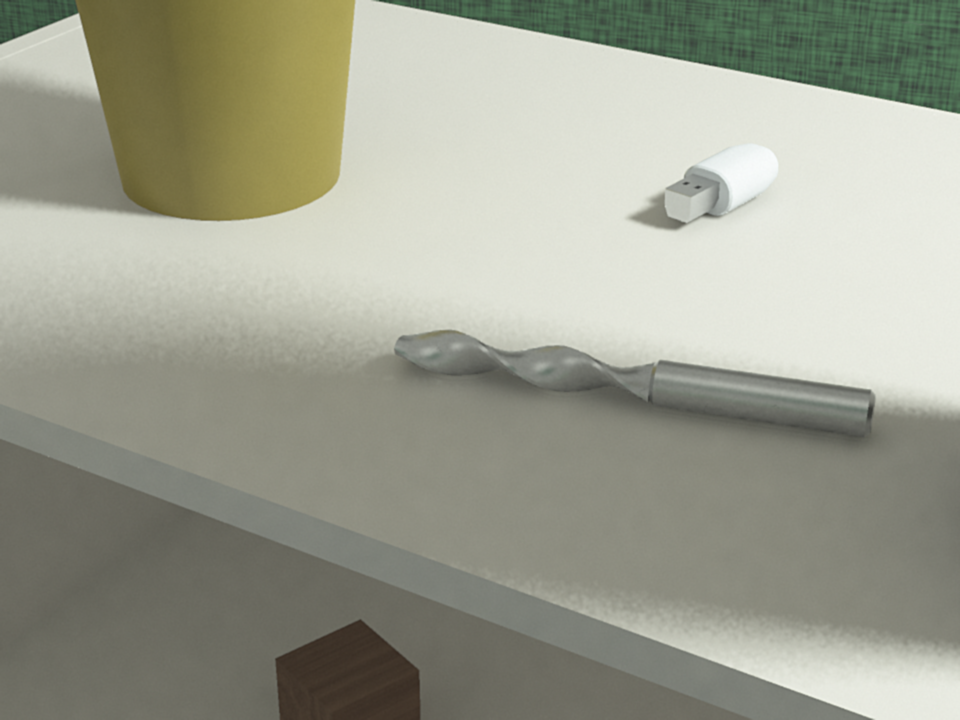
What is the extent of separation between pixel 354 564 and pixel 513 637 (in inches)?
11.70

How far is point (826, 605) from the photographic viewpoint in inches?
11.73

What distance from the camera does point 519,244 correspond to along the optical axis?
0.421 meters

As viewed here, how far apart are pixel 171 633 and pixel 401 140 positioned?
22.3cm

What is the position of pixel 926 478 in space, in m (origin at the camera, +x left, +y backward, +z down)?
(-0.084, -0.332, 0.022)

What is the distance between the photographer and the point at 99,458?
0.347 metres

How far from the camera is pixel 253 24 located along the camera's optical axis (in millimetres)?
404

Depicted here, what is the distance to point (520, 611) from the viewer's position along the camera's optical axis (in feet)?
0.996

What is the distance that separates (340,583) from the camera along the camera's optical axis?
2.092 ft

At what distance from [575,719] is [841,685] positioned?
30.2 centimetres

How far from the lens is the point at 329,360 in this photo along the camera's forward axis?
1.221ft

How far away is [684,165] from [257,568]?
26.1 centimetres

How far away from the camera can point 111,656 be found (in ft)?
1.974

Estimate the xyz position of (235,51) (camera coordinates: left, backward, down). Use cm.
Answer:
(5.7, -40.7, -7.1)

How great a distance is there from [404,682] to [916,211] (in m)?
0.217

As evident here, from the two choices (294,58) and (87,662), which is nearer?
(294,58)

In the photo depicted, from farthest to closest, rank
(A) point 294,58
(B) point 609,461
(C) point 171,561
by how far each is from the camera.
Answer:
1. (C) point 171,561
2. (A) point 294,58
3. (B) point 609,461

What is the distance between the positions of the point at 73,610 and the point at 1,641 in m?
0.029

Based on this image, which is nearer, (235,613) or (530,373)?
(530,373)

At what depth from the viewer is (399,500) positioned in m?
0.326

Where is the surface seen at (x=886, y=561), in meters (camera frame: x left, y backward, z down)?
(-0.072, -0.309, 0.035)

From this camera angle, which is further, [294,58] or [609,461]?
[294,58]

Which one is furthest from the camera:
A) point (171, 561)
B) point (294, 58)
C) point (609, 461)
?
point (171, 561)
